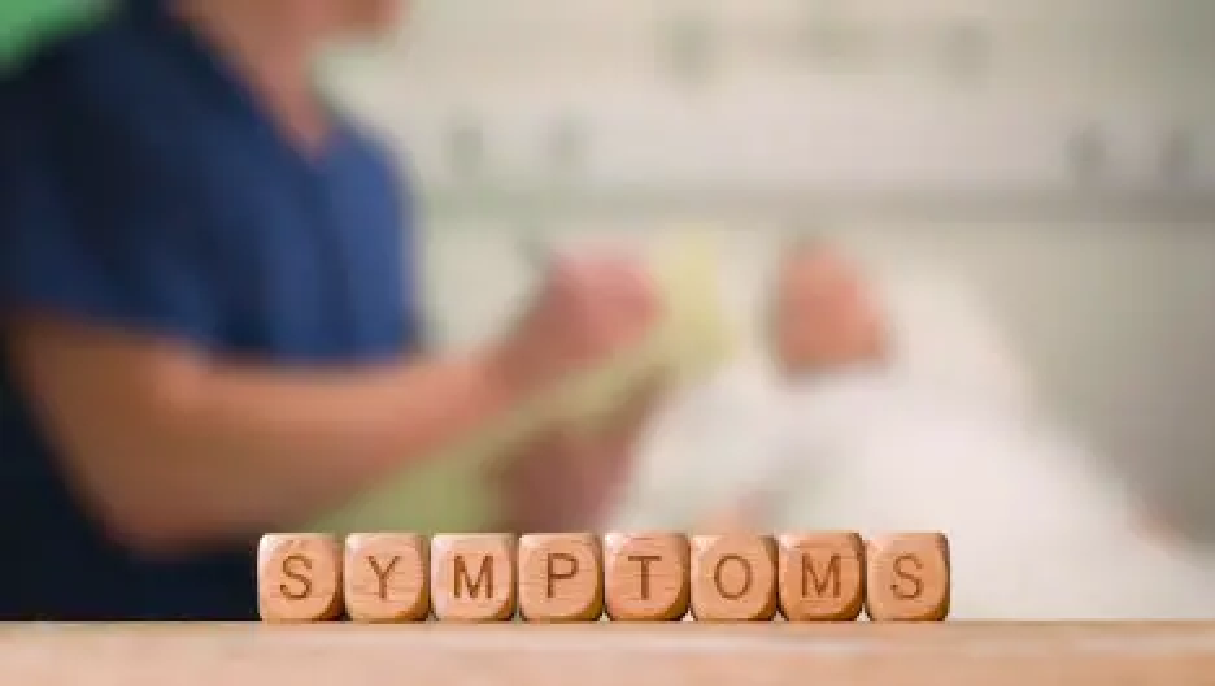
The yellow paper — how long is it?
The longest measurement of the yellow paper is around 0.27 m.
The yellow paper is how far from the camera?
In camera coordinates, the yellow paper has a depth of 1.79 m.
